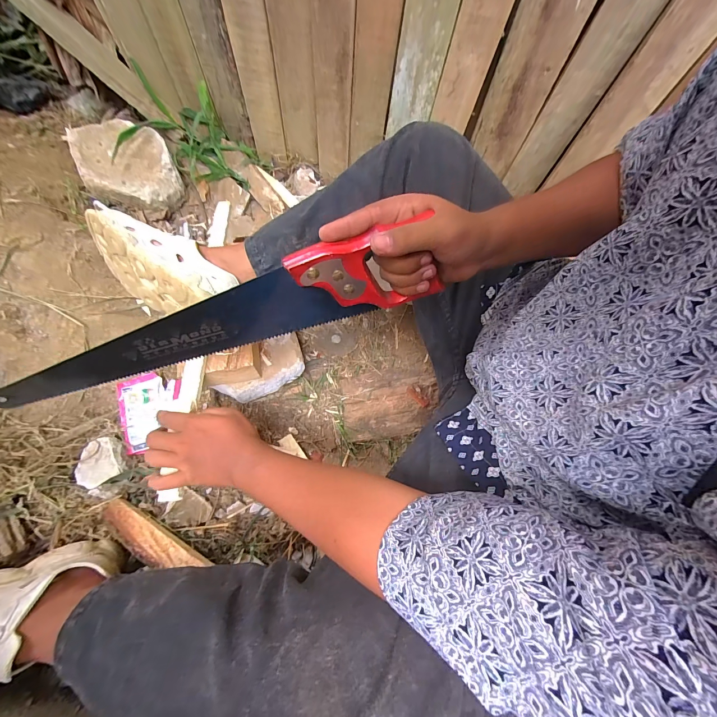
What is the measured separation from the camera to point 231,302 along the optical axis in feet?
0.979

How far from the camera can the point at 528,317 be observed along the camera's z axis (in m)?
0.313

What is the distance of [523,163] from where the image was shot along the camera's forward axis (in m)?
0.730

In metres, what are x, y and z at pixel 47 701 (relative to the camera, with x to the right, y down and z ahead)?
(-0.402, 0.444, 0.413)

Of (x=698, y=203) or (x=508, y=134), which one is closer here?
(x=698, y=203)

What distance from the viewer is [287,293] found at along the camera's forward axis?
30.6 cm

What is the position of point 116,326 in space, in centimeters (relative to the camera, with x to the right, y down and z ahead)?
(-47.2, -6.3, 62.3)

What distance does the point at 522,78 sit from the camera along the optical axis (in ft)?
1.907

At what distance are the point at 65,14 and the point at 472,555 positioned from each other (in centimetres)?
109.7

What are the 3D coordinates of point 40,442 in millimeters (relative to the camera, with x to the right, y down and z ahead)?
(-548, 145, 550)

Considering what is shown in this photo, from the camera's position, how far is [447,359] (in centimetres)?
44.0

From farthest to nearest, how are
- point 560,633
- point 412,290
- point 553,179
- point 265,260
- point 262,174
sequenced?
point 262,174 > point 553,179 > point 265,260 > point 412,290 > point 560,633

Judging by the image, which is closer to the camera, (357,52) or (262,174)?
(357,52)

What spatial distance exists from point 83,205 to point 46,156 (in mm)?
165

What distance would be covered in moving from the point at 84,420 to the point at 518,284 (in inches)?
29.38

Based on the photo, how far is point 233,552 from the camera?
1.649 ft

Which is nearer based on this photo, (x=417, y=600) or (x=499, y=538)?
(x=499, y=538)

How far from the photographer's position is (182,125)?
796 mm

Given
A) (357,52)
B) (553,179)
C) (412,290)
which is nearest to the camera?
(412,290)

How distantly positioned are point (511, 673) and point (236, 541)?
453mm

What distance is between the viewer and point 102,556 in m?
0.472

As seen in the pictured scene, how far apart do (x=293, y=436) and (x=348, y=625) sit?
1.260 feet

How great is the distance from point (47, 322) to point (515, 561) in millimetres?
805
